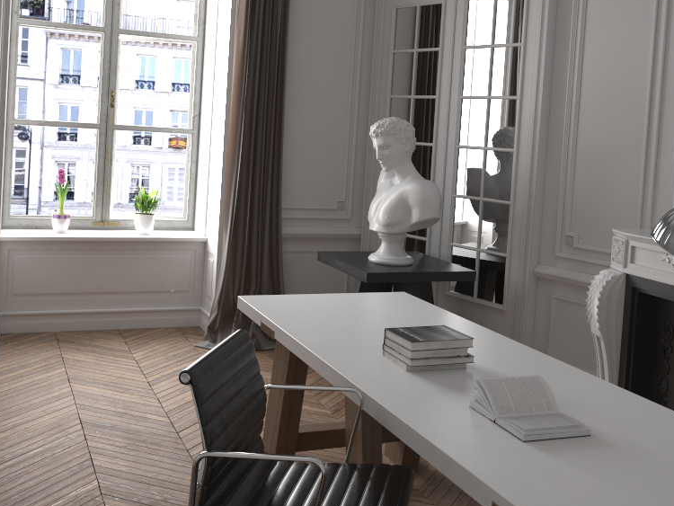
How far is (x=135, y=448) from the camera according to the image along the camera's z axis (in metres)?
3.88

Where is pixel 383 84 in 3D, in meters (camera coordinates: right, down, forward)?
(0.35, -1.26, 5.88)

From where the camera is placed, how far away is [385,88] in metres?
5.87

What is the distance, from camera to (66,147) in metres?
8.58

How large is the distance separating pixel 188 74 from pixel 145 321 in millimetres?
3847

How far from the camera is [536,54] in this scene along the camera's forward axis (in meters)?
4.81

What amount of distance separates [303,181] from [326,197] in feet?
0.75

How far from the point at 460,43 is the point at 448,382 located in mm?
3181

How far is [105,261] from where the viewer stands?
19.1ft

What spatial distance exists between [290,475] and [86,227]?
406 cm

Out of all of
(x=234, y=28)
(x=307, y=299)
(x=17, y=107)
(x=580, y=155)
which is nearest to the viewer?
(x=307, y=299)

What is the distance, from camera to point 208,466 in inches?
82.3

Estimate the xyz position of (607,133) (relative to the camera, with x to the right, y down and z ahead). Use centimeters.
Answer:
(155, -69, 456)

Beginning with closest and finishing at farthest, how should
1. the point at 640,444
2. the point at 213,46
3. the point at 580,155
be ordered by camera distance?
1. the point at 640,444
2. the point at 580,155
3. the point at 213,46

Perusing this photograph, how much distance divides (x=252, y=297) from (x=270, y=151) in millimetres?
2094

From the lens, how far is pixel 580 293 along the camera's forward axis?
478cm

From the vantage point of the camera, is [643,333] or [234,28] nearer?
[643,333]

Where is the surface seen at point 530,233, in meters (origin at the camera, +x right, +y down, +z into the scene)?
(1.18, -0.13, 4.92)

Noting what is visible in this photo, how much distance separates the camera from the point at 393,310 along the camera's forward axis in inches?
147

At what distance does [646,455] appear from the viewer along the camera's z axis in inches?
87.5

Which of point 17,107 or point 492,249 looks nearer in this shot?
point 492,249

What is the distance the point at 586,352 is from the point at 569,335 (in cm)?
14
